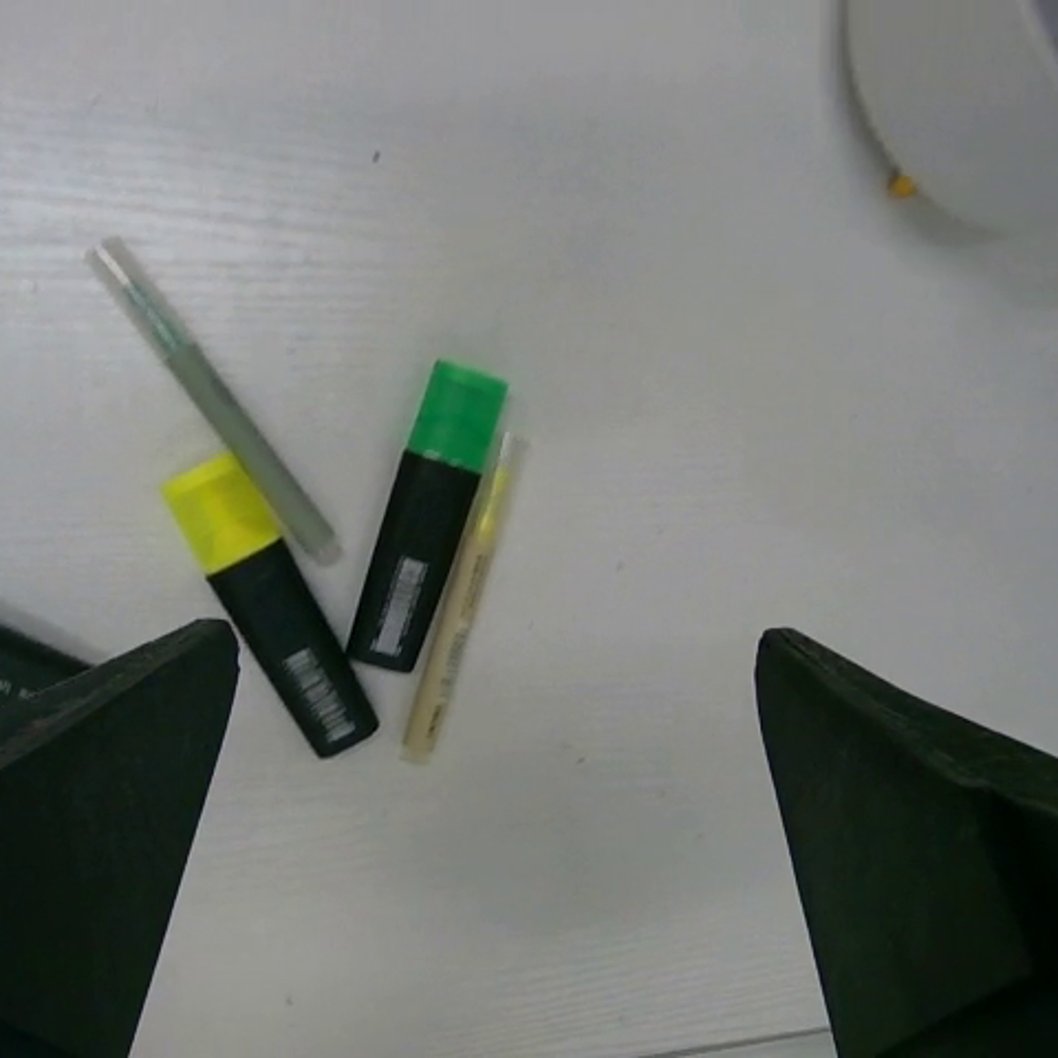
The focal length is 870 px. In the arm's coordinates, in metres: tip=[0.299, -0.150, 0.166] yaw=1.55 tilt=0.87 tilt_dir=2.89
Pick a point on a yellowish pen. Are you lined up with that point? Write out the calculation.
Yellowish pen: at (479, 541)
Where the gripper would land if lowered vertically: (394, 576)
Error right in the image ≈ 0.030 m
Error up in the image ≈ 0.012 m
Image right, in the arm's axes = (cos(yaw), sin(yaw)) = (cos(1.55), sin(1.55)) = (0.021, 1.000)
Image up, in the arm's axes = (-sin(yaw), cos(yaw)) = (-1.000, 0.021)
Move = error right * image right + error up * image up = 0.030 * (0.021, 1.000) + 0.012 * (-1.000, 0.021) = (-0.011, 0.030) m
New position = tip + move = (0.299, -0.150) + (-0.011, 0.030) = (0.288, -0.120) m
Length of the move = sqrt((-0.011)^2 + 0.030^2) = 0.032 m
Lined up (within 0.02 m)? 0.032 >= 0.02, so no
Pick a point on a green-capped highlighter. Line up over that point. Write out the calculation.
Green-capped highlighter: at (455, 430)
Where the gripper would land if lowered vertically: (394, 576)
Error right in the image ≈ 0.019 m
Error up in the image ≈ 0.048 m
Image right, in the arm's axes = (cos(yaw), sin(yaw)) = (cos(1.55), sin(1.55)) = (0.021, 1.000)
Image up, in the arm's axes = (-sin(yaw), cos(yaw)) = (-1.000, 0.021)
Move = error right * image right + error up * image up = 0.019 * (0.021, 1.000) + 0.048 * (-1.000, 0.021) = (-0.048, 0.020) m
New position = tip + move = (0.299, -0.150) + (-0.048, 0.020) = (0.251, -0.130) m
Length of the move = sqrt((-0.048)^2 + 0.020^2) = 0.052 m
Lined up to begin with (within 0.02 m)? 0.052 >= 0.02, so no
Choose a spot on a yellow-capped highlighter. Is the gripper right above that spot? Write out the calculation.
Yellow-capped highlighter: at (225, 519)
Where the gripper would land if lowered vertically: (394, 576)
Error right in the image ≈ -0.052 m
Error up in the image ≈ 0.019 m
Image right, in the arm's axes = (cos(yaw), sin(yaw)) = (cos(1.55), sin(1.55)) = (0.021, 1.000)
Image up, in the arm's axes = (-sin(yaw), cos(yaw)) = (-1.000, 0.021)
Move = error right * image right + error up * image up = -0.052 * (0.021, 1.000) + 0.019 * (-1.000, 0.021) = (-0.020, -0.052) m
New position = tip + move = (0.299, -0.150) + (-0.020, -0.052) = (0.279, -0.202) m
Length of the move = sqrt((-0.020)^2 + (-0.052)^2) = 0.056 m
Lined up (within 0.02 m)? 0.056 >= 0.02, so no
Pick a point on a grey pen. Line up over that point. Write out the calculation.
Grey pen: at (113, 258)
Where the gripper would land if lowered vertically: (394, 576)
Error right in the image ≈ -0.087 m
Error up in the image ≈ 0.100 m
Image right, in the arm's axes = (cos(yaw), sin(yaw)) = (cos(1.55), sin(1.55)) = (0.021, 1.000)
Image up, in the arm's axes = (-sin(yaw), cos(yaw)) = (-1.000, 0.021)
Move = error right * image right + error up * image up = -0.087 * (0.021, 1.000) + 0.100 * (-1.000, 0.021) = (-0.102, -0.085) m
New position = tip + move = (0.299, -0.150) + (-0.102, -0.085) = (0.197, -0.235) m
Length of the move = sqrt((-0.102)^2 + (-0.085)^2) = 0.133 m
Lined up to begin with (within 0.02 m)? 0.133 >= 0.02, so no
